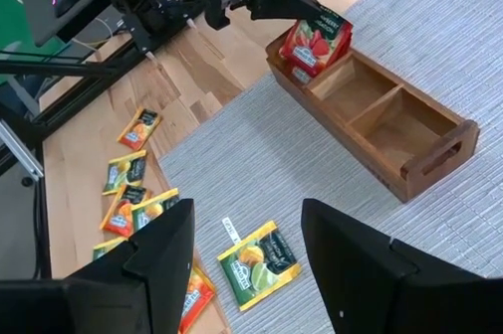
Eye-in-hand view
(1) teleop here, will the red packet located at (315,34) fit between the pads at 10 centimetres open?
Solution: yes
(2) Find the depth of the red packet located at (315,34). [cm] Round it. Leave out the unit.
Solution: 38
